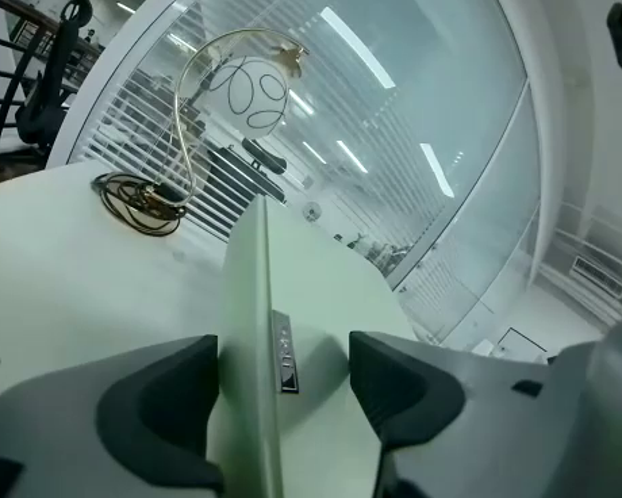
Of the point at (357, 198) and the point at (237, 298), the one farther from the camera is the point at (357, 198).
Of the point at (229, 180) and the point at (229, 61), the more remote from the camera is the point at (229, 180).
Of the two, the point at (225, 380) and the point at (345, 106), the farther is the point at (345, 106).
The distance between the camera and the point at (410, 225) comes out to 69.3 centimetres.
